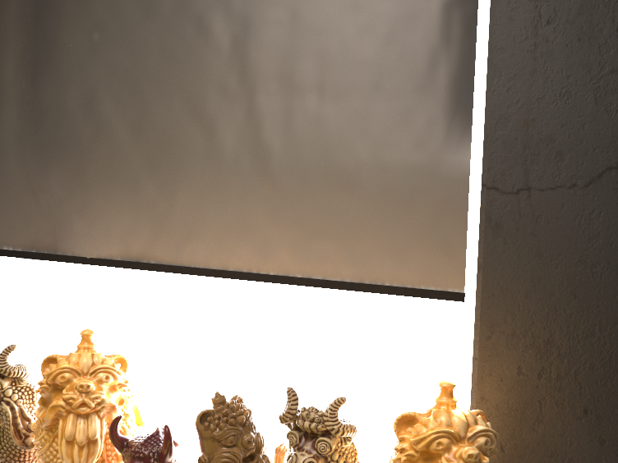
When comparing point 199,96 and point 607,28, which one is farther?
point 199,96

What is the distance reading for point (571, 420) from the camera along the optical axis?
2036 mm

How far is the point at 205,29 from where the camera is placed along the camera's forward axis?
106 inches

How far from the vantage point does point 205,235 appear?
2.70m

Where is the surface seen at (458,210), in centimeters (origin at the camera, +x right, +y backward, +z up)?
(48, -235, 7)

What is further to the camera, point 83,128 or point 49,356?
point 83,128

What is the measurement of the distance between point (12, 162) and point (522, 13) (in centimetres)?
212

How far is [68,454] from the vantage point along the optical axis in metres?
2.06

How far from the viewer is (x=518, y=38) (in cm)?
207

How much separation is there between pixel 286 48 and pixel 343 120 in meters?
0.35

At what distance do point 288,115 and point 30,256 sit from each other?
50.4 inches

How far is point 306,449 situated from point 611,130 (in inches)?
46.4

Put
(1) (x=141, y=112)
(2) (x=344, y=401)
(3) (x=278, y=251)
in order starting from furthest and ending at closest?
(1) (x=141, y=112) → (3) (x=278, y=251) → (2) (x=344, y=401)

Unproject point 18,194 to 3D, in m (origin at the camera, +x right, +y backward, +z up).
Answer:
(-1.22, -3.03, 0.16)

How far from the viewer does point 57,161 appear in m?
2.93

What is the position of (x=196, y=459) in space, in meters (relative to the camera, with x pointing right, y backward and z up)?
(-0.44, -2.92, -0.90)

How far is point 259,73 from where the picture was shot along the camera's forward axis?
2622mm

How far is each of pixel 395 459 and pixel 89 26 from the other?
2.08 metres

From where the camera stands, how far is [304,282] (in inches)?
101

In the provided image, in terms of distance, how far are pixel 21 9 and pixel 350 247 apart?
178cm

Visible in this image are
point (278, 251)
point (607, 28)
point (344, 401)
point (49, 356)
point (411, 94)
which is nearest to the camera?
point (344, 401)

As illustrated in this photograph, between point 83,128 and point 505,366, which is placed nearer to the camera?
point 505,366

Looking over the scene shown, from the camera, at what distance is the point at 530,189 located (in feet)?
6.78
